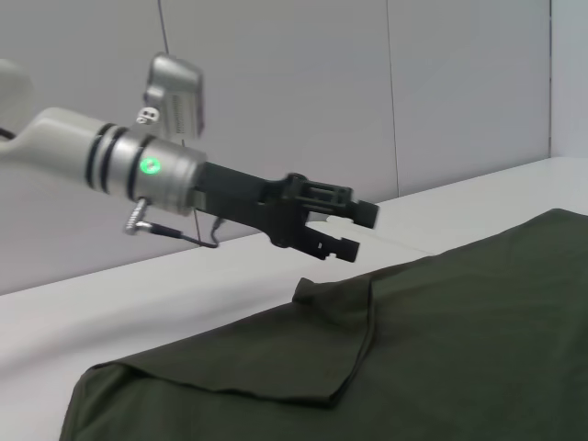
measured depth of the spot at <443, 103>:
1013 millimeters.
the grey panelled wall at <367, 92> distance from lens:
937 millimeters.
the spot at <566, 311> distance to camera:
473 millimeters.
